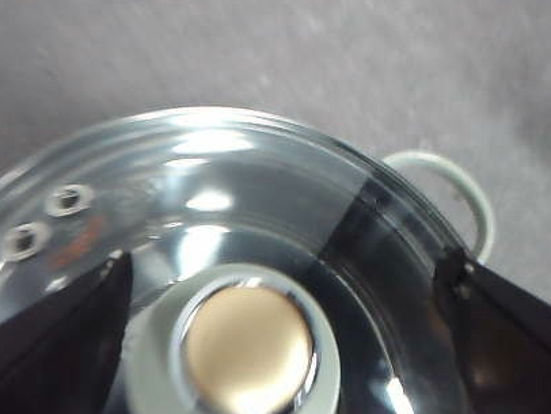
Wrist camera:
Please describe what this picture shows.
The picture shows a pot with a transparent glass lid, topped by a pale knob with a gold-coloured centre, resting on a grey surface between the dark fingers of a gripper.

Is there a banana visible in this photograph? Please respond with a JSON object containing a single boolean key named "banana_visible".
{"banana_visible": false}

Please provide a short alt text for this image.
Glass-lidded pot on a grey surface

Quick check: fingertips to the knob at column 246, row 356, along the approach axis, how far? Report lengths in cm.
3.7

